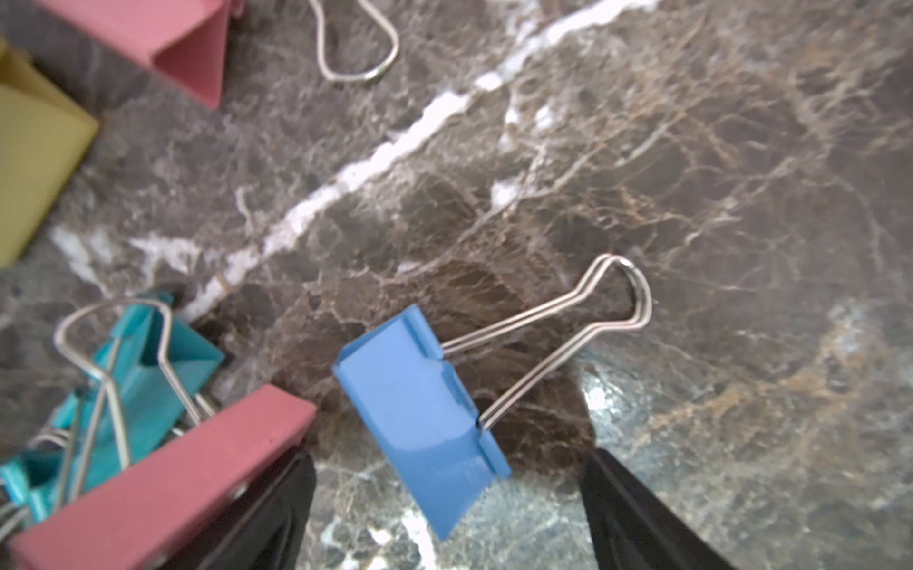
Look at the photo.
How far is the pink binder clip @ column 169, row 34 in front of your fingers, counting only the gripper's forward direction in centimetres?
2.1 centimetres.
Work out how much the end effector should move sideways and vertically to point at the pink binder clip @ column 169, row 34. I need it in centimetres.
5.9 centimetres to the left; 10.2 centimetres up.
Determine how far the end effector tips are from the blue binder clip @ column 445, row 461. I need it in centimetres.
1.2 centimetres.
